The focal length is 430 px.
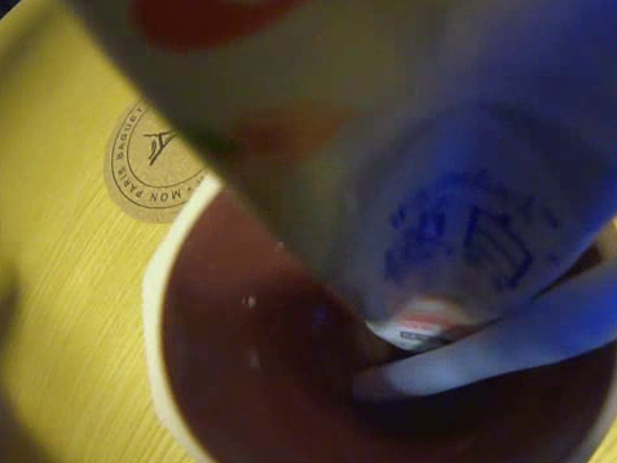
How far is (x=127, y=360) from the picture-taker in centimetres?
17.6

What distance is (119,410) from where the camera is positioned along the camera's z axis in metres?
0.171

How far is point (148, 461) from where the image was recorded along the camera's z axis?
0.529ft

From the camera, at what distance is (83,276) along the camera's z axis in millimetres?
195

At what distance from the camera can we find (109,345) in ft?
0.593

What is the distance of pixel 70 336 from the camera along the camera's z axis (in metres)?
0.190
